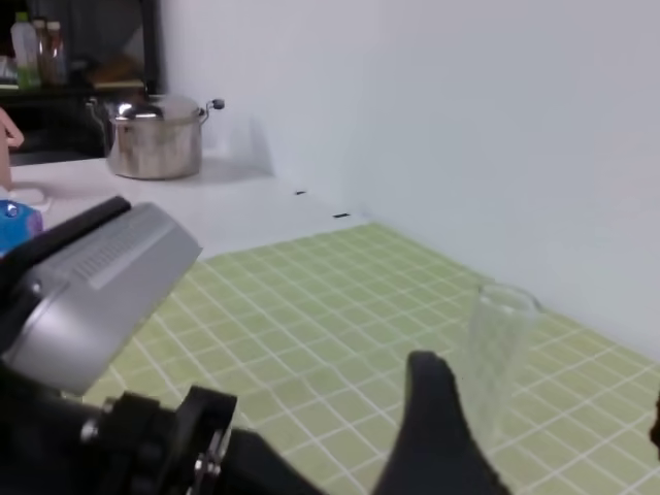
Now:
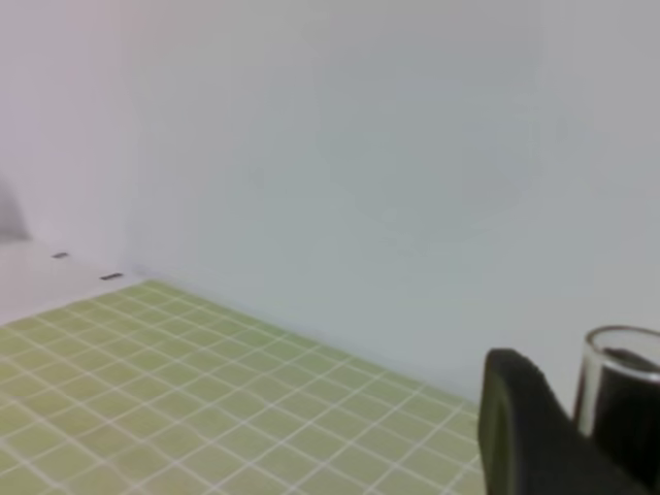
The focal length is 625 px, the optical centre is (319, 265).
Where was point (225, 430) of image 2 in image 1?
[443, 350]
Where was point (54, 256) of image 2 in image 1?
[296, 193]
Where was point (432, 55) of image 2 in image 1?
out of view
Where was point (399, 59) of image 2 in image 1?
[640, 54]
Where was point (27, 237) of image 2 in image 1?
[273, 175]
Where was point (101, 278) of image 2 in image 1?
[334, 216]
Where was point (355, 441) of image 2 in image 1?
[551, 377]
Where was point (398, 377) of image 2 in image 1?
[594, 334]
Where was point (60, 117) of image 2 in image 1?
[314, 76]
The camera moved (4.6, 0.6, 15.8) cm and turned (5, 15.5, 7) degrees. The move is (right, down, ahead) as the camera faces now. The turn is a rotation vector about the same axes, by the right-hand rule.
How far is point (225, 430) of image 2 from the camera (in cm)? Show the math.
In image 1: (443, 350)
Lens distortion: small
Without the rotation = (443, 350) rotated by (-5, -15.5, -7) degrees = (286, 399)
Disparity in x = 286 - 225 = 61 px
Pixels from centre = 286 - 319 = -33 px
Depth = (focal length * move right - pixels from centre * move ahead) / disparity = (625 * 4.6 - (-33) * 15.8) / 61 = (2875 - (-521.4)) / 61 = 3396.4 / 61 = 55.7 cm
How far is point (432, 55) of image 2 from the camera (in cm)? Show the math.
In image 1: out of view, so can't triangulate
Depth ≈ 58.9 cm
